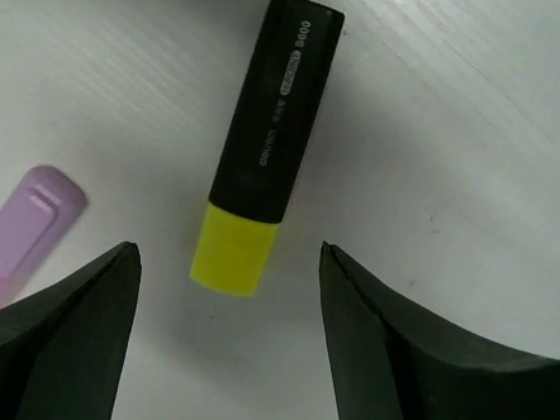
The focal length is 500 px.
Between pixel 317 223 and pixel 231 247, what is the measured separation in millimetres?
35

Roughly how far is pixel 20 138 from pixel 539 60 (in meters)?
0.19

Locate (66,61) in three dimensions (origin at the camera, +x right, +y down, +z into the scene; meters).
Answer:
(-0.076, -0.053, 0.171)

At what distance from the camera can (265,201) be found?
0.564ft

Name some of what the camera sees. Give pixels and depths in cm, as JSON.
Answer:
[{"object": "yellow highlighter", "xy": [266, 129], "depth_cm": 16.3}]

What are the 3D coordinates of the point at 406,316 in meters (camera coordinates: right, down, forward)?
(0.023, 0.020, 0.093)

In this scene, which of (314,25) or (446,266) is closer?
(314,25)

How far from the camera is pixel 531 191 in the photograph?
0.595 feet

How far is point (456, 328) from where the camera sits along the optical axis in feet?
0.29

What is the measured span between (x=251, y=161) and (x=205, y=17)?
0.167ft

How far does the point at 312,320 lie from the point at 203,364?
54 mm

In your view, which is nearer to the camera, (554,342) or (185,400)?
(554,342)

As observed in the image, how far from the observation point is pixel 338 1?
160mm

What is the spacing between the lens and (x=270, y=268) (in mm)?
200

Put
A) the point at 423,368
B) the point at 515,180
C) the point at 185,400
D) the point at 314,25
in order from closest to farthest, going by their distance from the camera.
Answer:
1. the point at 423,368
2. the point at 314,25
3. the point at 515,180
4. the point at 185,400

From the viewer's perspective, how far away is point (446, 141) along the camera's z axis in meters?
0.18

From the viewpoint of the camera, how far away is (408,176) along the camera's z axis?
18.2 cm

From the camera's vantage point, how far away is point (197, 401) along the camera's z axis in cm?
22.9
